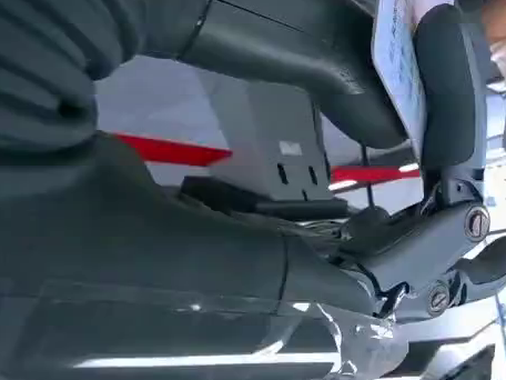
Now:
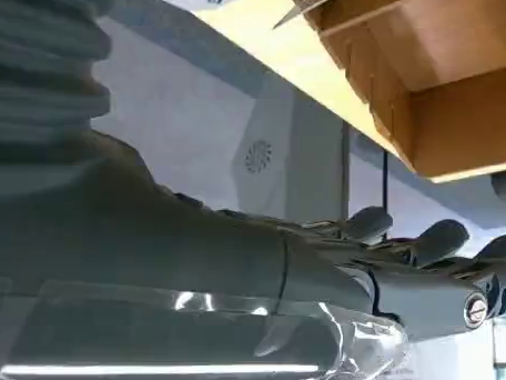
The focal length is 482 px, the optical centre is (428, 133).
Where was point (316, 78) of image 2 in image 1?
out of view
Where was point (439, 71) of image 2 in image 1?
out of view
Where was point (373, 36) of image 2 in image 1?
out of view
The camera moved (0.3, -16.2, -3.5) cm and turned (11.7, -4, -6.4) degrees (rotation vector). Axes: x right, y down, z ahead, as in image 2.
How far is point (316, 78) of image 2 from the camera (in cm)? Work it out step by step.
Same point in image 1: out of view, so can't triangulate
Estimated depth ≈ 45.9 cm
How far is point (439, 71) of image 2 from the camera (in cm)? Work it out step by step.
Same point in image 1: out of view, so can't triangulate
Estimated depth ≈ 31.4 cm
